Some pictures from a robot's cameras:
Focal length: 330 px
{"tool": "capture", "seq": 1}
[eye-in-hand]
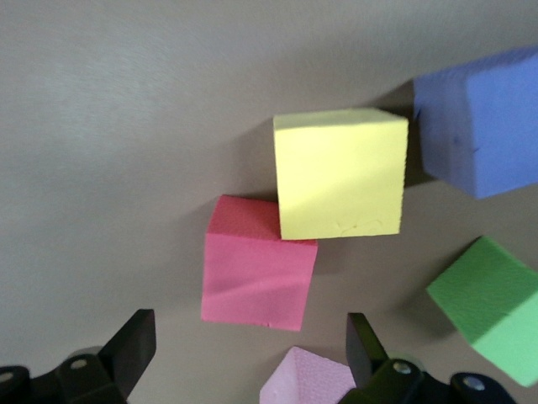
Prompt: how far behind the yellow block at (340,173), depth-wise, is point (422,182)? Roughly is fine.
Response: ~0.06 metres

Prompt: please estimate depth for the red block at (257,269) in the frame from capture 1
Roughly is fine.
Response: ~0.18 metres

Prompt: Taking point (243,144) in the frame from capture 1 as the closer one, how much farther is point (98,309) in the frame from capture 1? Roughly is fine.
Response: ~0.05 metres

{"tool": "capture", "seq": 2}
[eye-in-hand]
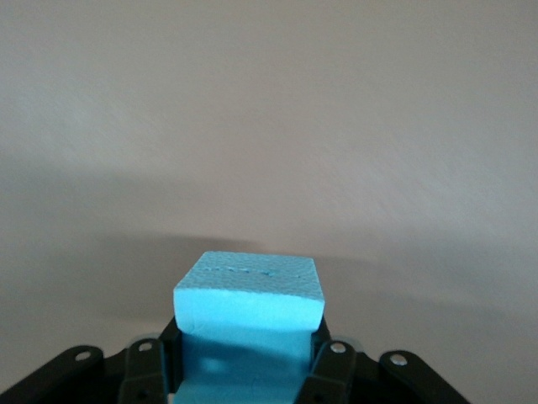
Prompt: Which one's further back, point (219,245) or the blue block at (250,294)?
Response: Point (219,245)

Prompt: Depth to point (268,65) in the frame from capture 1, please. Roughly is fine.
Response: ~0.19 metres

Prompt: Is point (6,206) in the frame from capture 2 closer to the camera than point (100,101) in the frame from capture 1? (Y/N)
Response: N

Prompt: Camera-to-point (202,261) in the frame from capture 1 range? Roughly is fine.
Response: ~0.24 metres

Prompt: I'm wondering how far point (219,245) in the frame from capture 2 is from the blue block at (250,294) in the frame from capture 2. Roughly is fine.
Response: ~0.13 metres

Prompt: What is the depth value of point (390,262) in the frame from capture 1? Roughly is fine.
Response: ~0.25 metres

